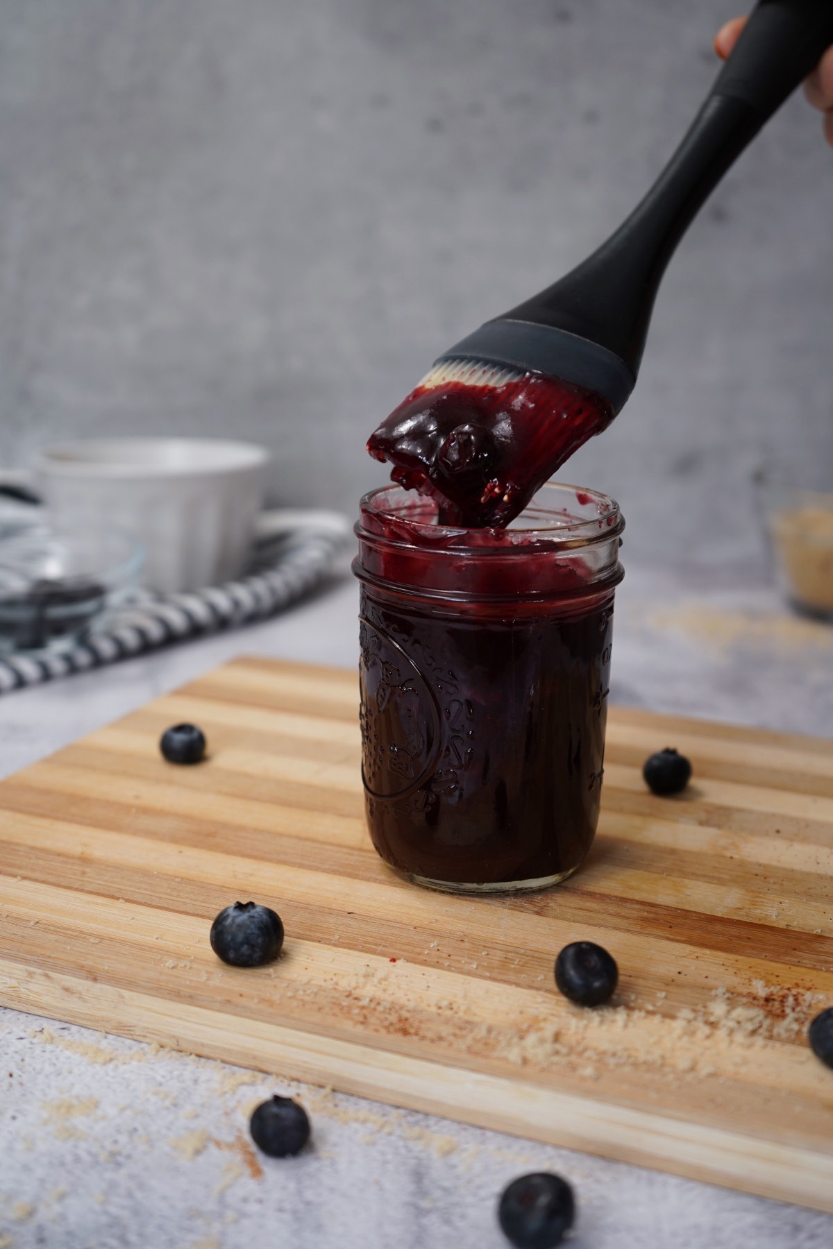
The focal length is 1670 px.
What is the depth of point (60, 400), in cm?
92.3
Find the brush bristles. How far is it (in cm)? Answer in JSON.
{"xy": [470, 374], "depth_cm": 44.7}
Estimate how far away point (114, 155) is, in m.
0.872
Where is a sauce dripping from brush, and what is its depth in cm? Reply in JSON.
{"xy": [487, 443], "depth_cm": 42.8}
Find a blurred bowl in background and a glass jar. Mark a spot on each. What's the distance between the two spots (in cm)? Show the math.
Blurred bowl in background: at (162, 501), depth ≈ 74.4 cm
Glass jar: at (484, 687), depth ≈ 43.6 cm
Gap across the image ≈ 14.9 cm
Depth gap = 74.4 - 43.6 = 30.8 cm
Total distance = sqrt(gap across the image^2 + depth gap^2) = sqrt(14.9^2 + 30.8^2) = 34.2 cm
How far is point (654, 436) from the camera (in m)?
0.839
